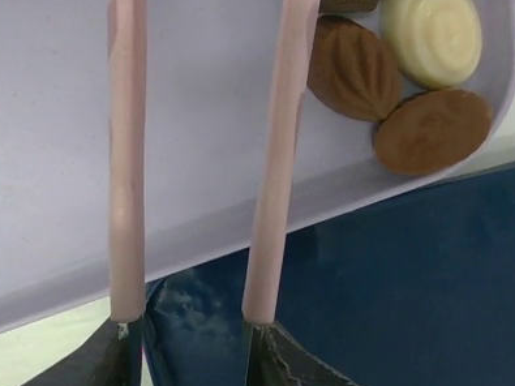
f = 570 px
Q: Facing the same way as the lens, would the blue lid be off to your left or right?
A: right
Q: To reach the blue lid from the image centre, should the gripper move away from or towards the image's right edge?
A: towards
